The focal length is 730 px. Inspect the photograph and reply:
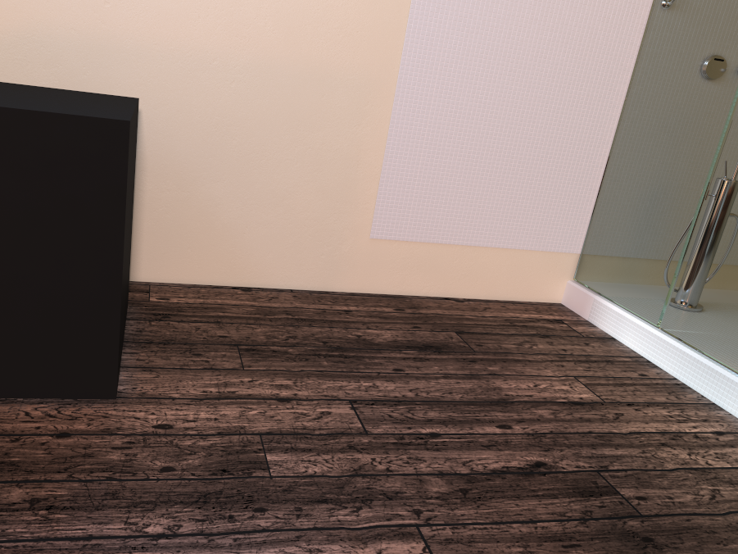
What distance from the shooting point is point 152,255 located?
300 centimetres

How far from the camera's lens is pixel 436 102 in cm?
311

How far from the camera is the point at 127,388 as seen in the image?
6.84 feet

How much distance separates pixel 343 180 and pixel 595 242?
1235 millimetres

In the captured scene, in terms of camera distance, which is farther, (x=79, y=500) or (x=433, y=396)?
(x=433, y=396)

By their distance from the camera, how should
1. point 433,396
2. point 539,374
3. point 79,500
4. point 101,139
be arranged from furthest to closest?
point 539,374 > point 433,396 > point 101,139 > point 79,500

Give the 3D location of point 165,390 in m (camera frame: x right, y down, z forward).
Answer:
(-0.60, 0.33, 2.11)

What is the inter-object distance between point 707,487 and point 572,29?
1.99 metres

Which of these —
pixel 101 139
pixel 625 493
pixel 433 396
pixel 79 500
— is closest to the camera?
pixel 79 500

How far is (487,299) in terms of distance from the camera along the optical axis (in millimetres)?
3503

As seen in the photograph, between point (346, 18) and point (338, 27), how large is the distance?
0.15ft

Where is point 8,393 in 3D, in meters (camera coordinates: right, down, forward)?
(-0.97, 0.31, 1.92)

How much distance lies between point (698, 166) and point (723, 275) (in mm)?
454

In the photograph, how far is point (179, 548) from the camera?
4.79 feet

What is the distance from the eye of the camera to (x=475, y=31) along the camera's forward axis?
10.0 feet

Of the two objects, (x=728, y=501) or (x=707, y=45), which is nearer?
(x=728, y=501)

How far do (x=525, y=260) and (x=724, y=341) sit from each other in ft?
3.43

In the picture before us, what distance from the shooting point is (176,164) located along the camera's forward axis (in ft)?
9.53

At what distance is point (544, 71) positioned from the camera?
3.18 m

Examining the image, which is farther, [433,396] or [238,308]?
[238,308]

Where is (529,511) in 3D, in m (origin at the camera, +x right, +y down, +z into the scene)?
(0.39, 0.58, 1.78)

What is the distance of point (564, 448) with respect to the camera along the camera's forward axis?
2120mm

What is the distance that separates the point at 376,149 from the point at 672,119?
3.97 feet
